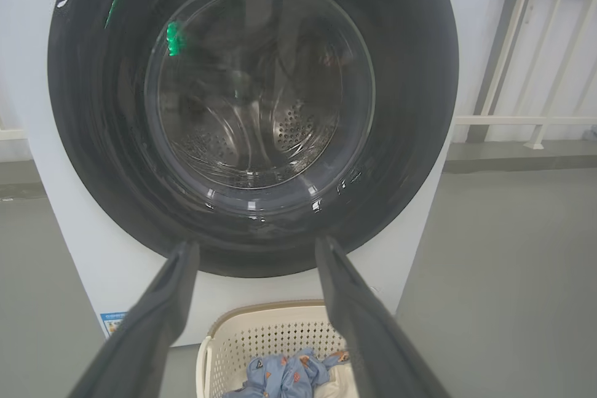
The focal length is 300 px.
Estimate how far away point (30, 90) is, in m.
0.34
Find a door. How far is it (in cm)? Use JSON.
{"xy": [253, 247], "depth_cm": 46.2}
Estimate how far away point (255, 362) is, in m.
0.52
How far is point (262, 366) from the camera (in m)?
0.50
